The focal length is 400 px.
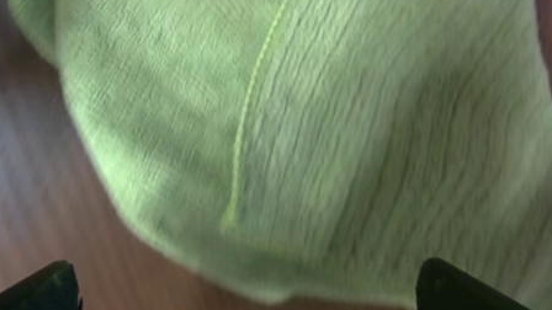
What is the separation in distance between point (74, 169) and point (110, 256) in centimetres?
3.7

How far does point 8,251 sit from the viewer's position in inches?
5.55

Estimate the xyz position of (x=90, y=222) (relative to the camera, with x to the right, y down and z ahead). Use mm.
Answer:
(-70, 25, 147)

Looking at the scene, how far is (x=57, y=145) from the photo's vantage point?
0.138 metres

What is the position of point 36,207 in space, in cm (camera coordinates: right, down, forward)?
(-8.9, 1.9, 14.1)

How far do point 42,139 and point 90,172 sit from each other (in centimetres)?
2.0

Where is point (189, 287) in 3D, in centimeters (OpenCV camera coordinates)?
(-3.6, 5.4, 16.1)

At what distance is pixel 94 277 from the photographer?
0.151 m

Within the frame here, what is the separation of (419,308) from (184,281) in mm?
95

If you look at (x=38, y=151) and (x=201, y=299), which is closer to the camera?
(x=38, y=151)

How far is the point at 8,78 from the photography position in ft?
0.427

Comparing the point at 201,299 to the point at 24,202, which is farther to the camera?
the point at 201,299

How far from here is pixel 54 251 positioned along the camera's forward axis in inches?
5.71

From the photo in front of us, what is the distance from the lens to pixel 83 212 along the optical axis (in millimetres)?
145

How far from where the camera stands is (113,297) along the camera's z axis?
15.4 cm

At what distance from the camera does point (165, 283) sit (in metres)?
0.158

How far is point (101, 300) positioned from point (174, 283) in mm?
29

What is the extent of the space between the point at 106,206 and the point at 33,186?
1.05 inches

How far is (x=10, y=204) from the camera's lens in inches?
5.44

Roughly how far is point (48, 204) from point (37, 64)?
51mm
